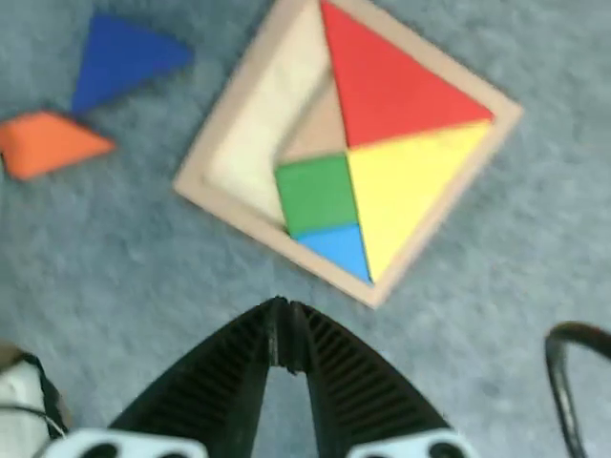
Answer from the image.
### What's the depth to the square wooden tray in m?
Estimated at 0.207 metres.

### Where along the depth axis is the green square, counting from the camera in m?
0.209 metres.

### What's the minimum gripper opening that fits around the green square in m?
My estimate is 0.034 metres.

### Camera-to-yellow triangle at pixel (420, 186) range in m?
Maybe 0.208 metres.

